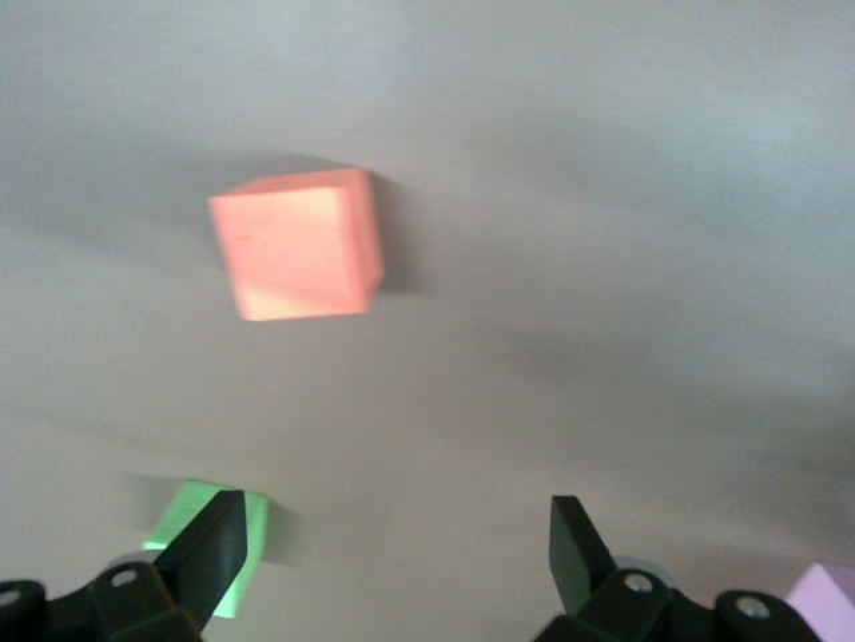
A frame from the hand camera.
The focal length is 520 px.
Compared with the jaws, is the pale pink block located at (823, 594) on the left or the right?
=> Right.
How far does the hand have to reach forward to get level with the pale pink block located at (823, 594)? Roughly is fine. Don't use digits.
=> Twenty-two centimetres.
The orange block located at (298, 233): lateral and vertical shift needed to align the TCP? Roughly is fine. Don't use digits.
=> Five centimetres left, then ten centimetres up.
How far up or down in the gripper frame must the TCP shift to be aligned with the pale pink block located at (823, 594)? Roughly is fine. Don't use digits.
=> Sixteen centimetres down.
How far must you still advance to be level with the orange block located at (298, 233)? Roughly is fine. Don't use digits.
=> Nine centimetres.
